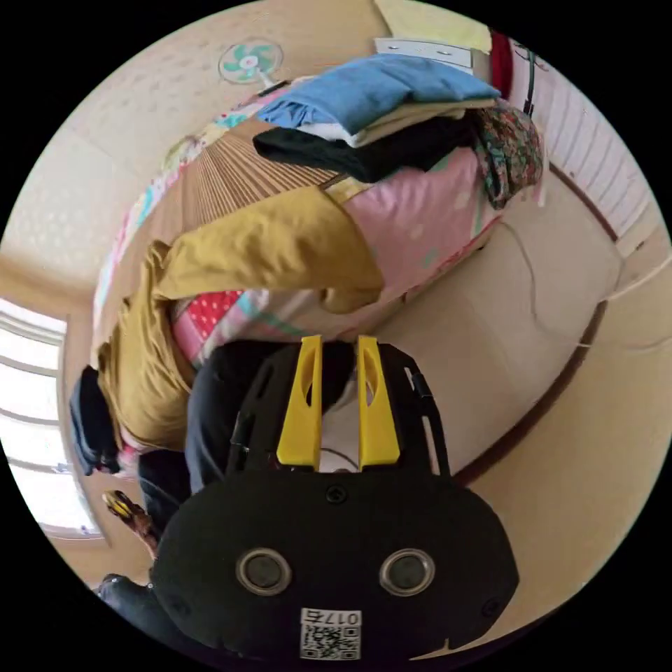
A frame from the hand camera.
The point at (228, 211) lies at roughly 0.39 m from the camera.
